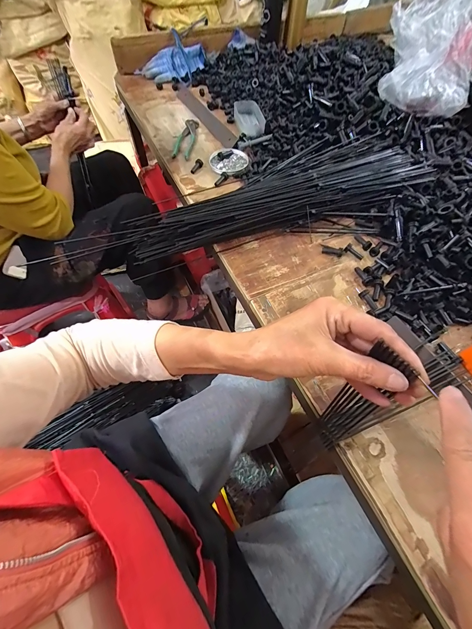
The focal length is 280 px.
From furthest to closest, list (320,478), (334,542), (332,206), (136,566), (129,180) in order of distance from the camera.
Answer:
(129,180), (332,206), (320,478), (334,542), (136,566)

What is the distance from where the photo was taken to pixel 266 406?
0.476 metres

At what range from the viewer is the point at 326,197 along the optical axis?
54.8 cm

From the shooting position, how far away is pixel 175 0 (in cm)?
143.7

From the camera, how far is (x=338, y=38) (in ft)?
3.211

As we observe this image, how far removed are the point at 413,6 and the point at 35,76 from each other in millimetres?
1859

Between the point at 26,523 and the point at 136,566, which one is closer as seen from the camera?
the point at 26,523

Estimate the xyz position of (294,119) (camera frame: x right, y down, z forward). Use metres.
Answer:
(0.152, -0.508, 0.736)

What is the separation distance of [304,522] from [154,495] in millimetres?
225

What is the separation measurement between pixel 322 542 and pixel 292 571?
0.054m

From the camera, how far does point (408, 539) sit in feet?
1.073

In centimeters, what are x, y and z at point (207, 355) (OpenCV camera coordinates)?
(-2.6, 3.8, 25.8)

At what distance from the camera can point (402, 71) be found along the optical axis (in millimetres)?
673

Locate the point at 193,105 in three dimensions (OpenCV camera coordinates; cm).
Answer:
(-12.1, -59.2, 80.4)

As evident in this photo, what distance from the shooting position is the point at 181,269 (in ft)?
3.988

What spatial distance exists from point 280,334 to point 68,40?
6.968ft

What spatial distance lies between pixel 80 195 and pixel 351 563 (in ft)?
3.605

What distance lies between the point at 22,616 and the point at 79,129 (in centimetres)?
90.5

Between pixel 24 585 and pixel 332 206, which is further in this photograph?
pixel 332 206

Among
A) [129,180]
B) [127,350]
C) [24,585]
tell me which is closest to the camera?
[24,585]

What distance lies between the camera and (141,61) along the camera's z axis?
868mm

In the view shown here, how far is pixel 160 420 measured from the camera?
0.494m

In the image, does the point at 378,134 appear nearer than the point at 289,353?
No
